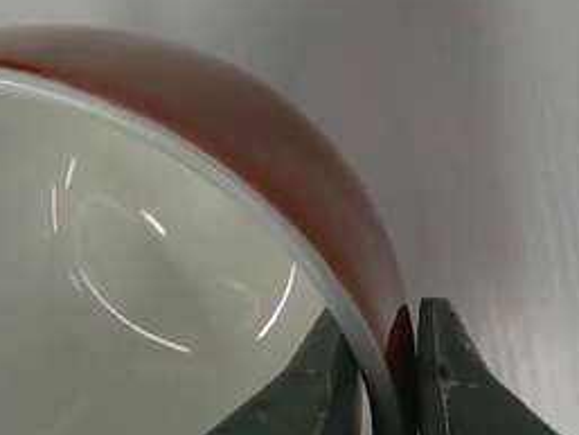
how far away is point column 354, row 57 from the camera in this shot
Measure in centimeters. Its depth is about 22.1 centimeters.
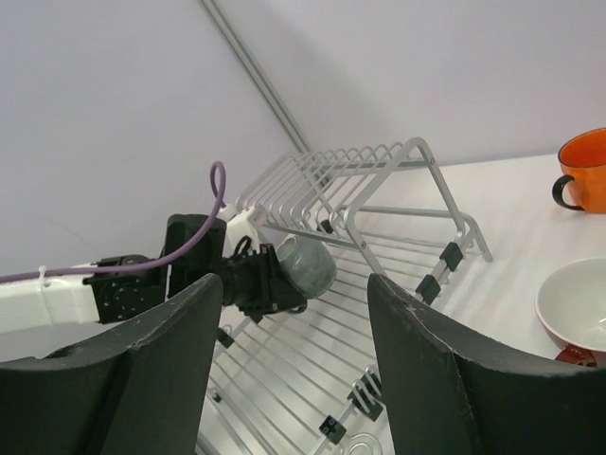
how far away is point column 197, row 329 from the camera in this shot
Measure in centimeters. Its depth is about 11.3 centimeters.
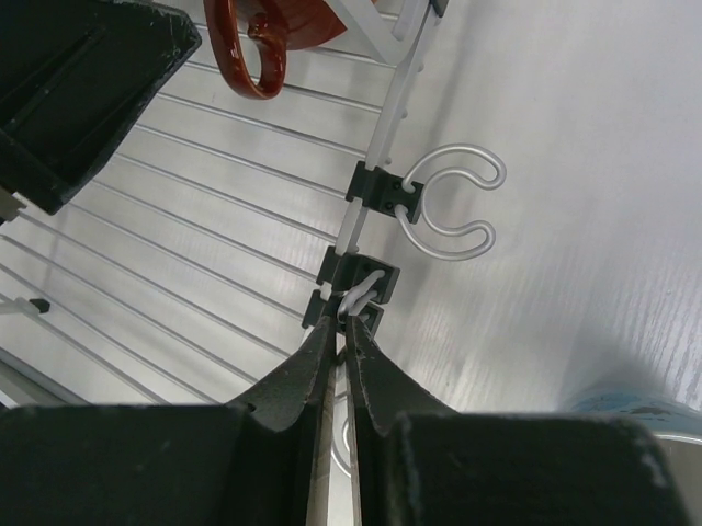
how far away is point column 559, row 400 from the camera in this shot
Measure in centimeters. Its depth is about 22.6 centimeters.
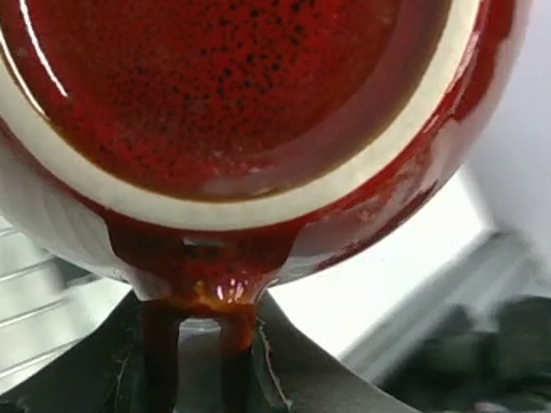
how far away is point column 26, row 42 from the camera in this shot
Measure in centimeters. Its depth is about 9.3 centimeters.
